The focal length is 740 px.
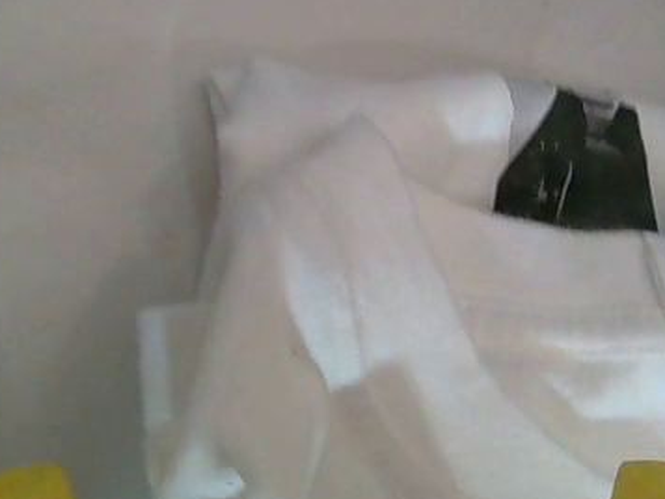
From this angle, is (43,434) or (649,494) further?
(43,434)

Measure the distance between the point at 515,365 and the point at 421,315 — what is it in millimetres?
24

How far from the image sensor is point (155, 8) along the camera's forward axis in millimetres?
150

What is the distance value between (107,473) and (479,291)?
76mm

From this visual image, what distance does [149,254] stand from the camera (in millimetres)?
141

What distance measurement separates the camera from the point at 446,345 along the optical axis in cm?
12.8

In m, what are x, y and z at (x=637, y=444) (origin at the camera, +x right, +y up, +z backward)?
(0.060, -0.038, -0.145)

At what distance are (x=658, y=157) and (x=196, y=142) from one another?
0.460 feet

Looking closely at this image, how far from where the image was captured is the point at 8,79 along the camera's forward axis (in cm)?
13.3

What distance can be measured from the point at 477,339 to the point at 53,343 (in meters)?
0.077

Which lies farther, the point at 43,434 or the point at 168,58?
the point at 168,58

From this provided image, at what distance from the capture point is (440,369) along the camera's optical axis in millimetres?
128

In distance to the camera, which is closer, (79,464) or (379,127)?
(79,464)

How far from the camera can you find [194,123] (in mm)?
150

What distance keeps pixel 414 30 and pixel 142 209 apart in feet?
0.278

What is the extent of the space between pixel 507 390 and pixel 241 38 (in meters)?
0.092

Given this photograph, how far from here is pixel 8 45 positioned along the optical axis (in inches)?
5.29

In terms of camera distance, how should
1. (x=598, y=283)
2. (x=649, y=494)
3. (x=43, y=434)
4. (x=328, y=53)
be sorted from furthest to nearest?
(x=328, y=53), (x=598, y=283), (x=43, y=434), (x=649, y=494)

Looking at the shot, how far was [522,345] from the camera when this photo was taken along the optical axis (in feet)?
0.453

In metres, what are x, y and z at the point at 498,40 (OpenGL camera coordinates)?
(0.045, 0.057, -0.196)

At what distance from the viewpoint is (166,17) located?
151 millimetres

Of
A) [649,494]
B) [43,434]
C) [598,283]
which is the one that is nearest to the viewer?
[649,494]

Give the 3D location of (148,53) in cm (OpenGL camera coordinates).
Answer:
(-3.7, 4.0, -14.7)
